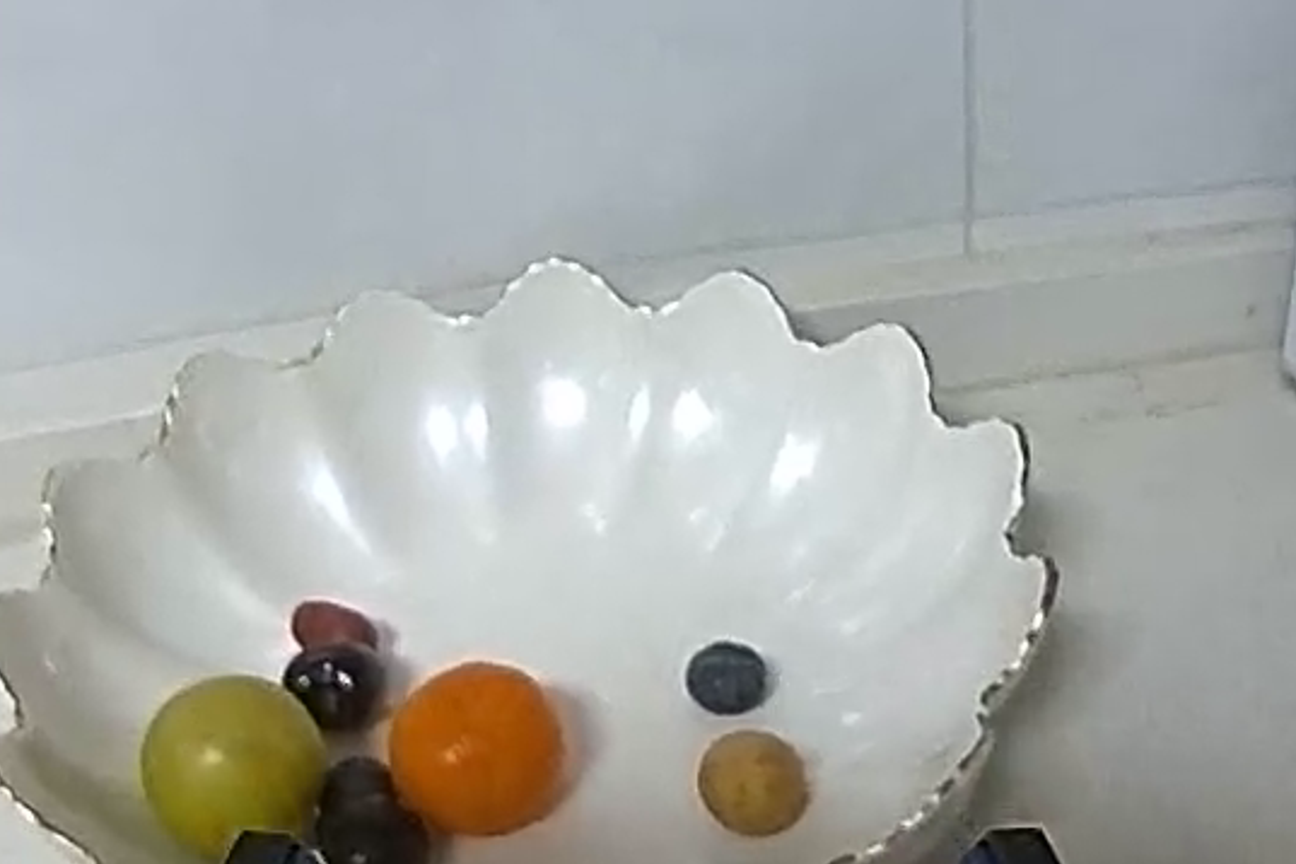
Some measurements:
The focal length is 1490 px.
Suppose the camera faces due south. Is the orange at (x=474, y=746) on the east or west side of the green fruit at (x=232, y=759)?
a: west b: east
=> a
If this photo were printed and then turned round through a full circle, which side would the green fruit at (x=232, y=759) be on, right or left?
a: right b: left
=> b
